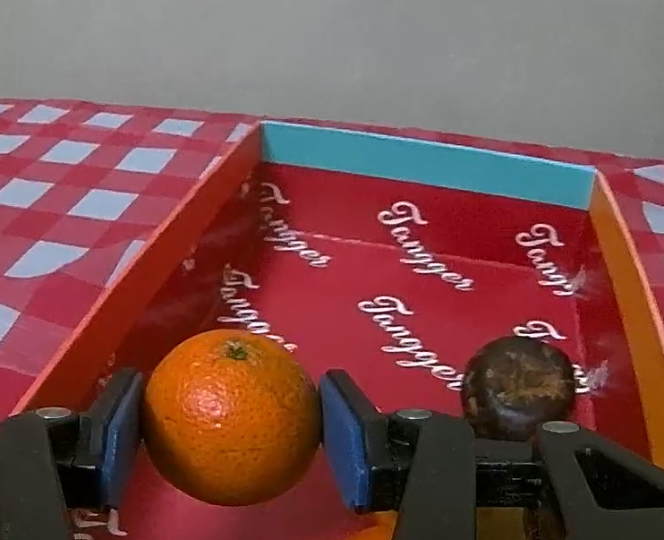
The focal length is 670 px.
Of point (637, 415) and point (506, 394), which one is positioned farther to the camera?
point (506, 394)

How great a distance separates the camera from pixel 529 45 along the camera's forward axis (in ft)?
1.584

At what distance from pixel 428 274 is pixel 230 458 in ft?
0.668

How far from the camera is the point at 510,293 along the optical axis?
30.5cm

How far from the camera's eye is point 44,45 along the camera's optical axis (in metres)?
0.530

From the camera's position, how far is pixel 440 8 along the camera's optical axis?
479mm

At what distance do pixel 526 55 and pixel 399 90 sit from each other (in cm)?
10.6

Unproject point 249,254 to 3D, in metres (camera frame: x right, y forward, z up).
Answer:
(-0.039, 0.314, 0.007)

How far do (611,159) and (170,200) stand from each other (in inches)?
12.14

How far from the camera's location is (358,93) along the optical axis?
1.712 ft

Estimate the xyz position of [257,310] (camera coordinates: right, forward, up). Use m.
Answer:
(-0.031, 0.282, -0.017)

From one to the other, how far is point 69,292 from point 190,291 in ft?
0.216

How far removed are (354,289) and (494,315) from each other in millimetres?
64

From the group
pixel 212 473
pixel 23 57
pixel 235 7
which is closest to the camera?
pixel 212 473

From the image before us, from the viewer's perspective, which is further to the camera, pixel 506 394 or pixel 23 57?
pixel 23 57

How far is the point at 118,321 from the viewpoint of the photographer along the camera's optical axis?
0.195m

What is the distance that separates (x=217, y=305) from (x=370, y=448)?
0.183 m

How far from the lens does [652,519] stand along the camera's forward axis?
0.073 meters

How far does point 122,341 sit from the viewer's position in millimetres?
198

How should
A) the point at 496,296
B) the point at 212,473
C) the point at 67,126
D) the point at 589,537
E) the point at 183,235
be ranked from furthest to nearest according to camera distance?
the point at 67,126 > the point at 496,296 > the point at 183,235 > the point at 212,473 > the point at 589,537

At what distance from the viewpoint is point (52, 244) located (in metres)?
0.316

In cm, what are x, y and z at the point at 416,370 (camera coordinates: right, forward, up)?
(3.3, 25.7, -3.9)
